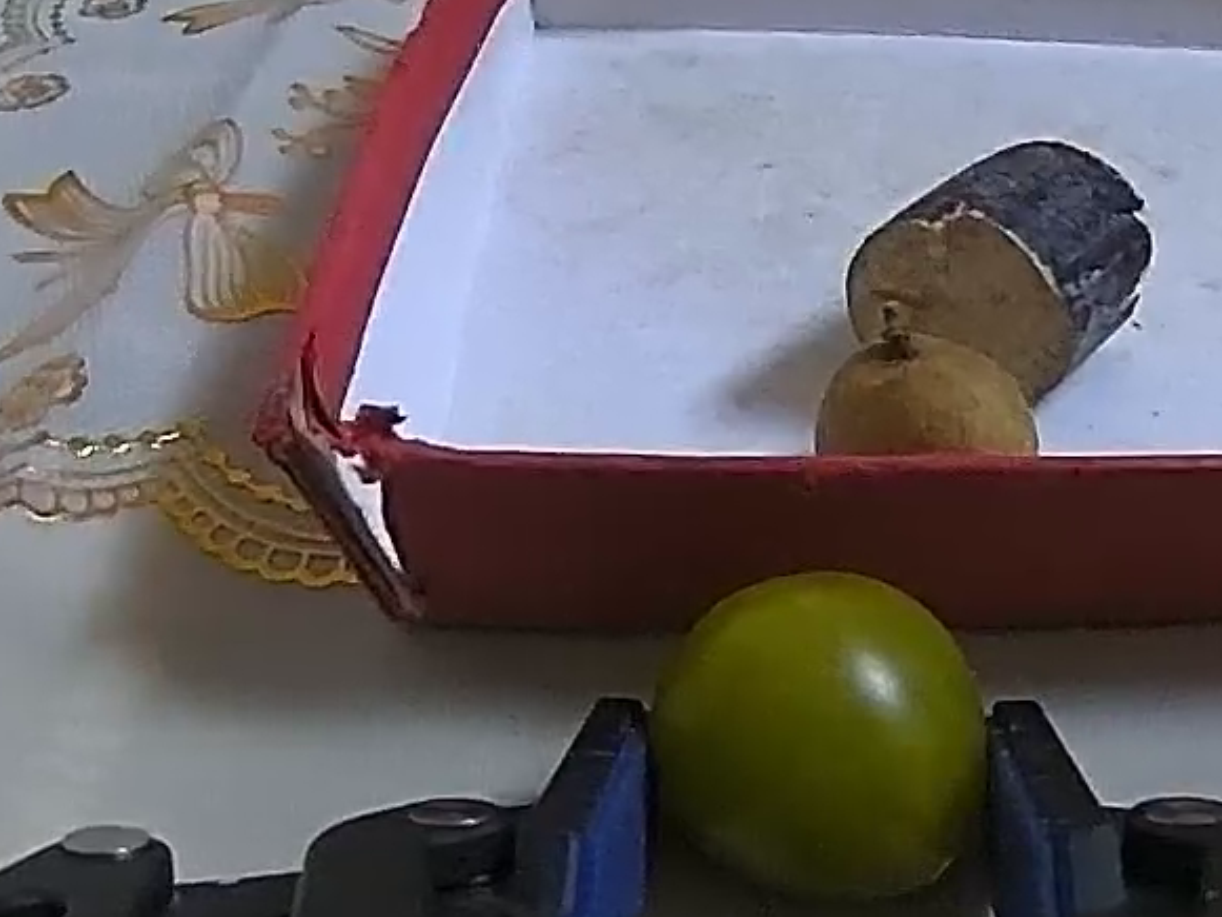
Give your best guess for how wide the green tomato at (812, 711) is.
(A) 31 millimetres (B) 16 millimetres
(A) 31 millimetres
